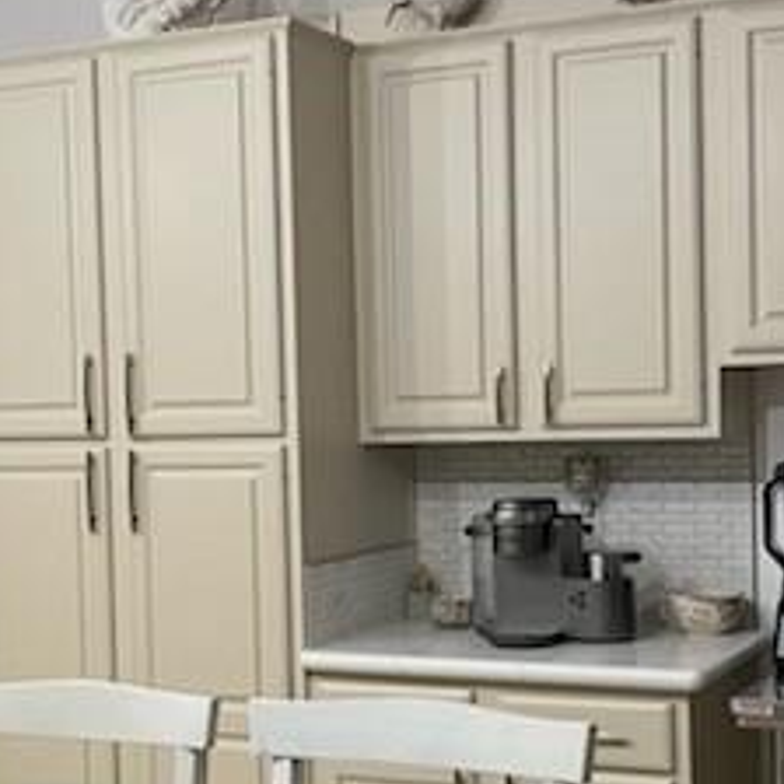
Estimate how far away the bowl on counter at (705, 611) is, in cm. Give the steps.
Endpoints: (666, 610), (754, 617)
Physical size: about 19.0 cm
Size in pixels = sqrt((754 - 666)^2 + (617 - 610)^2) = 88 px
Focal length: about 1660 px
Distance from the camera = focal length * physical size / size in pixels = 1660 * 19.0 / 88 = 358.4 cm
